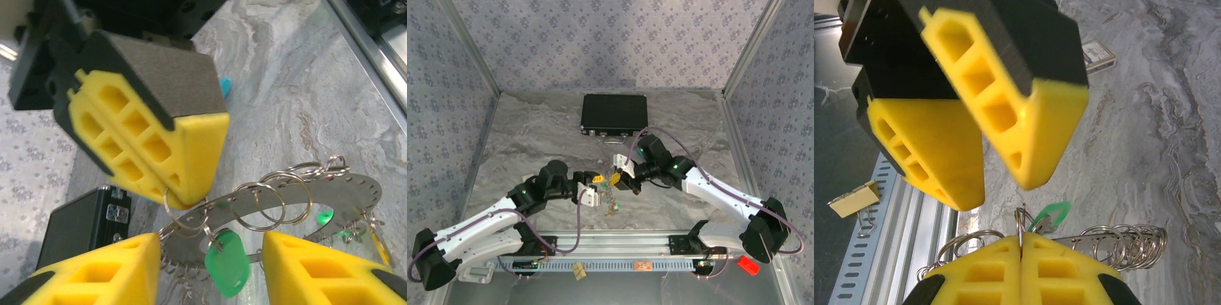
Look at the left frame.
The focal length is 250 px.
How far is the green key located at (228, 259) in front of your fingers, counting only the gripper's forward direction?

1.5cm

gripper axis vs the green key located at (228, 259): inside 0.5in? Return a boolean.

False

